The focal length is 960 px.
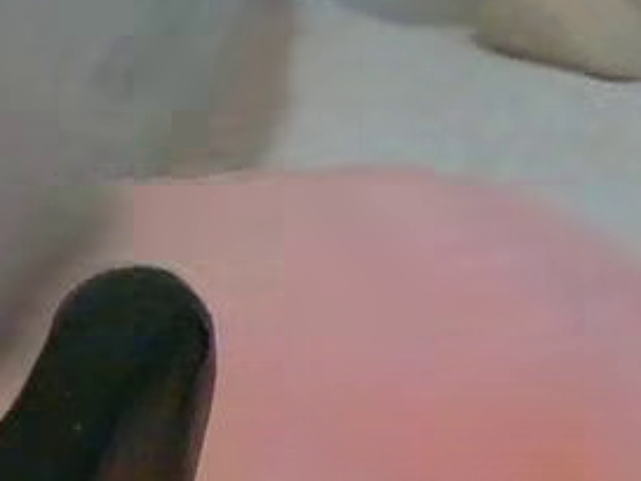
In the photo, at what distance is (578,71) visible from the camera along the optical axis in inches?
38.46

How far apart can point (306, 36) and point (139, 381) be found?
952 mm

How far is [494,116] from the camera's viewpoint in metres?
0.85

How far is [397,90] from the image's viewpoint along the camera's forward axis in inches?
34.80

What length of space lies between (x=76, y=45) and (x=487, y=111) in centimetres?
50.3

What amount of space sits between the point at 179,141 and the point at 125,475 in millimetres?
479

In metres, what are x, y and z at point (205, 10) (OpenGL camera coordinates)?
(-0.073, 0.150, -0.656)

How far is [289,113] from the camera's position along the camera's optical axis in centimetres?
81.6

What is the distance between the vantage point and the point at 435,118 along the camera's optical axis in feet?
2.72

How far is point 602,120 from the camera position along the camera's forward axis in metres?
0.86

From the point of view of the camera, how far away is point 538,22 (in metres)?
0.99

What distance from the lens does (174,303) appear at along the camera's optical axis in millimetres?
96

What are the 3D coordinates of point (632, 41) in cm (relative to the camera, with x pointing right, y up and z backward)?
(32.6, 20.8, -98.1)

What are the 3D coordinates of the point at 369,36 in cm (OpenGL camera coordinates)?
(5.5, 21.6, -103.6)

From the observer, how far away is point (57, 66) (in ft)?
1.28
